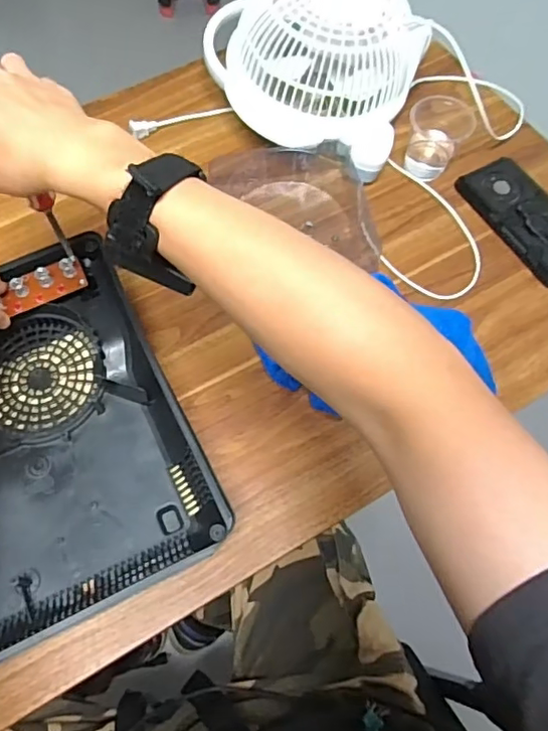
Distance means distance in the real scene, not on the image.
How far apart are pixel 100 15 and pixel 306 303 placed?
232.9 centimetres

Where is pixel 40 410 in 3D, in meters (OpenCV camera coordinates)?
(-0.224, 0.042, 0.524)

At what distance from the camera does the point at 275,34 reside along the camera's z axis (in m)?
0.614

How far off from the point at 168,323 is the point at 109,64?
1996 mm

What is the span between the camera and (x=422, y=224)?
67.6 cm

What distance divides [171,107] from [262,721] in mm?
723

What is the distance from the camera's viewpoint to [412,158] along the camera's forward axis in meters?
0.707

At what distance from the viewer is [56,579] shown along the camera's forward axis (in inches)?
18.36

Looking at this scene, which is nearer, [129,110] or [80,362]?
[80,362]

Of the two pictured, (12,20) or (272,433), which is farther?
(12,20)

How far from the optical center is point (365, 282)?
1.011 feet

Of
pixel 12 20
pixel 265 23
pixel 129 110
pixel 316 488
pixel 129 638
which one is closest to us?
pixel 129 638

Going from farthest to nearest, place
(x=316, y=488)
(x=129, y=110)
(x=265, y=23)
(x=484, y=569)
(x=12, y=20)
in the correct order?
(x=12, y=20) → (x=129, y=110) → (x=265, y=23) → (x=316, y=488) → (x=484, y=569)

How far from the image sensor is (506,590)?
9.77 inches

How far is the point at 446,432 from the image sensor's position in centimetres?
27.8

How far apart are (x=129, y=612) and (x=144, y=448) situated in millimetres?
138

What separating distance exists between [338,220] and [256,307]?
387 millimetres

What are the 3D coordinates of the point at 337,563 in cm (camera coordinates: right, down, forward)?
(7.4, 23.6, 69.6)

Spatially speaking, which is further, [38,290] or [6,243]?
[6,243]

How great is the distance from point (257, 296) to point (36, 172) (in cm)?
16.0

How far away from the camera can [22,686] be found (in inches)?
17.78

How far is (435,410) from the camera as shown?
11.11 inches

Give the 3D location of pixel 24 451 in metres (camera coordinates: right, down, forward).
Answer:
(-0.231, 0.079, 0.507)
